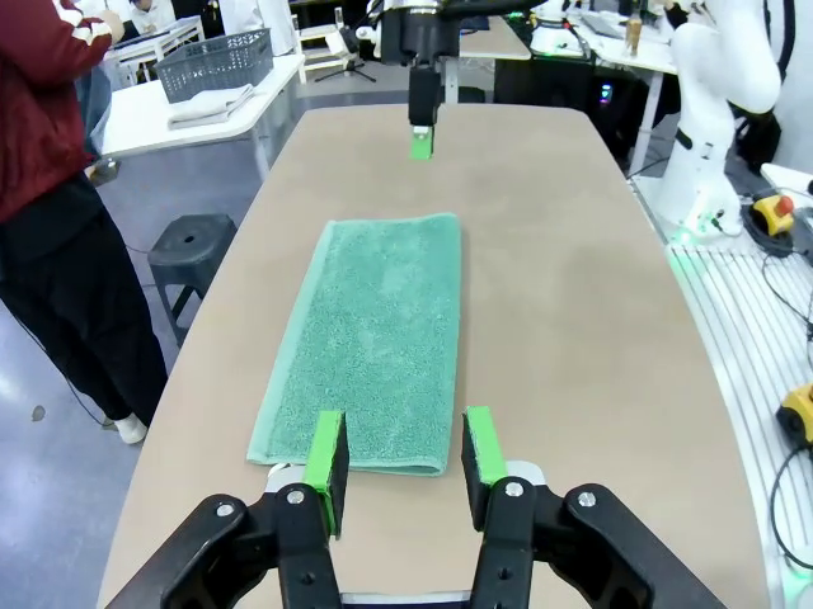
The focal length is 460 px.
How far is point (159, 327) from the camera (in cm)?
171.2
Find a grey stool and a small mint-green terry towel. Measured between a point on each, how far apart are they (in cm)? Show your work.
Grey stool: pixel (184, 256), depth ≈ 133.3 cm
Small mint-green terry towel: pixel (369, 349), depth ≈ 47.2 cm
Difference across the image ≈ 68.7 cm
Depth difference = 133.3 - 47.2 = 86.1 cm
Total distance = sqrt(difference across the image^2 + depth difference^2) = sqrt(68.7^2 + 86.1^2) = 110.1 cm
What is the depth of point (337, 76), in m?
3.434
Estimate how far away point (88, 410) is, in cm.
142.3
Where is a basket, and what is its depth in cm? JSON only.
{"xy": [226, 62], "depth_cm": 103.0}
